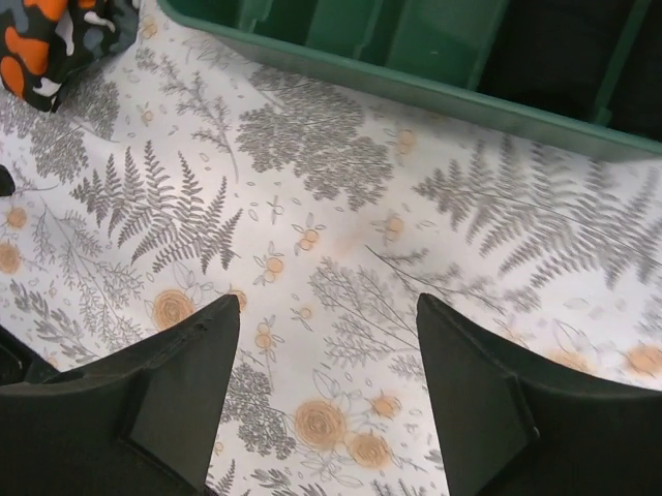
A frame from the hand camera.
The camera sees the point at x=118, y=391 at a depth of 7 cm.
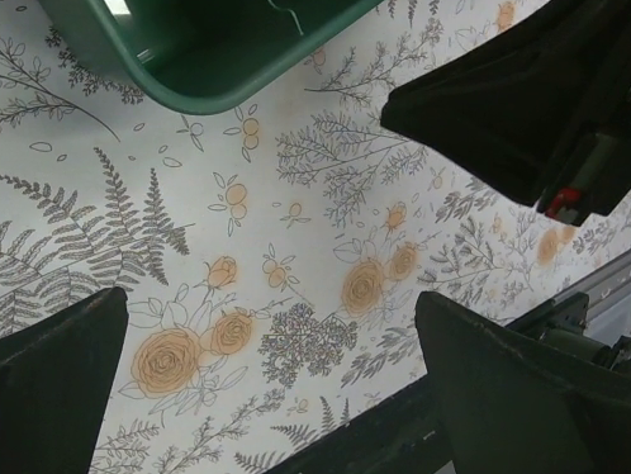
The camera sees the point at x=630, y=48 at a depth of 15 cm.
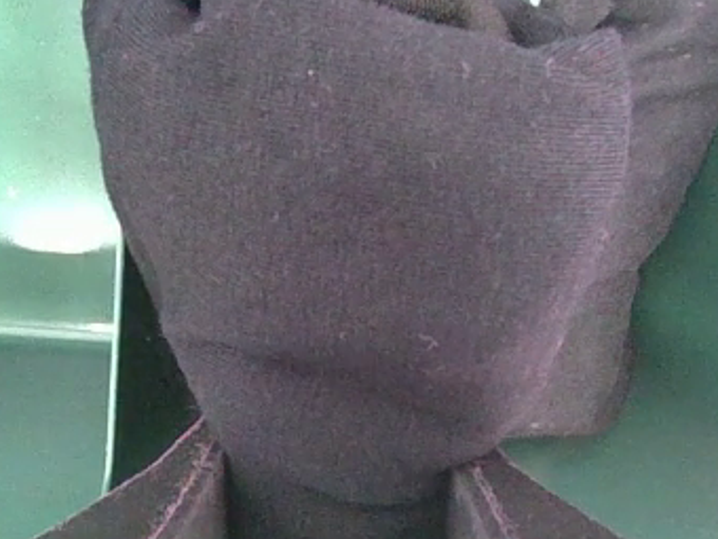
The camera sees the point at x=300, y=294 at a depth of 9 cm.
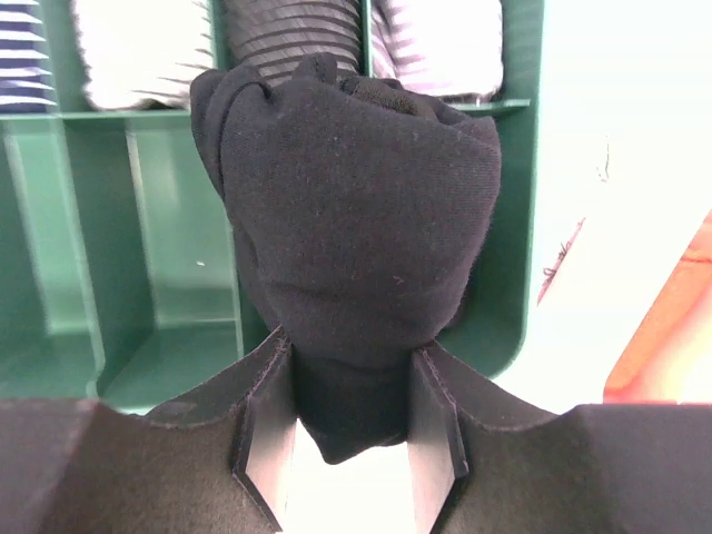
The camera sees the point at x=504, y=316 at a depth of 20 cm.
